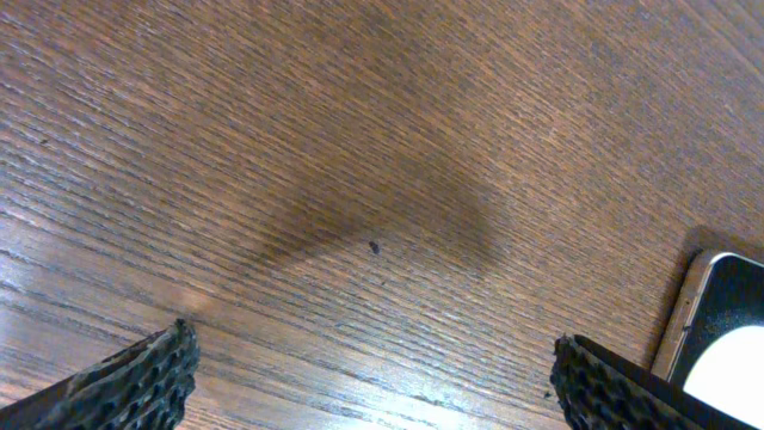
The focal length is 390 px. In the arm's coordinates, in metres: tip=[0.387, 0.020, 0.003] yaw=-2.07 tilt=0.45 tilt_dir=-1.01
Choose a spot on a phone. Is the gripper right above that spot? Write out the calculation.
Phone: pixel (709, 358)
Spot straight below the gripper: (366, 331)
Gap right in the image: about 0.120 m
Gap up in the image: about -0.018 m
Image right, in the arm's axes = (cos(yaw), sin(yaw)) = (cos(-2.07), sin(-2.07)) = (-0.479, -0.878)
Image up, in the arm's axes = (-sin(yaw), cos(yaw)) = (0.878, -0.479)
Move = gap right * image right + gap up * image up = 0.120 * (-0.479, -0.878) + (-0.018) * (0.878, -0.479) = (-0.073, -0.097) m
Target = tip + move = (0.387, 0.020) + (-0.073, -0.097) = (0.314, -0.077) m
Distance to move = sqrt((-0.073)^2 + (-0.097)^2) = 0.121 m
Lined up (within 0.02 m)? 0.121 >= 0.02, so no
